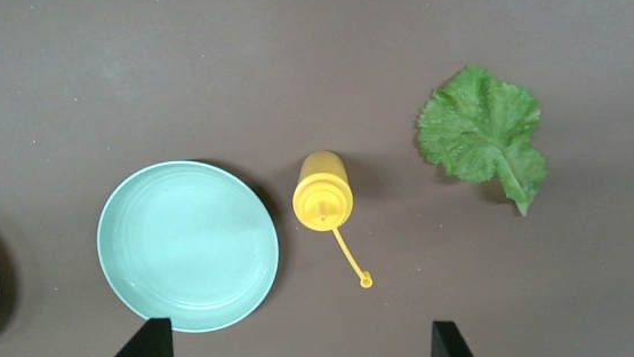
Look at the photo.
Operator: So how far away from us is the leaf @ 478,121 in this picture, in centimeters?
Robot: Looks like 46.3 cm.
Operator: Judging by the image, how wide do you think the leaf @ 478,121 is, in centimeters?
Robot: roughly 14.3 cm
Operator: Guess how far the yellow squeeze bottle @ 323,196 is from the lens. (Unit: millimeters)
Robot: Roughly 337 mm from the viewpoint.
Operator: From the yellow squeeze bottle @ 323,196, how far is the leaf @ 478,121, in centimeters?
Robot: About 21.4 cm apart.
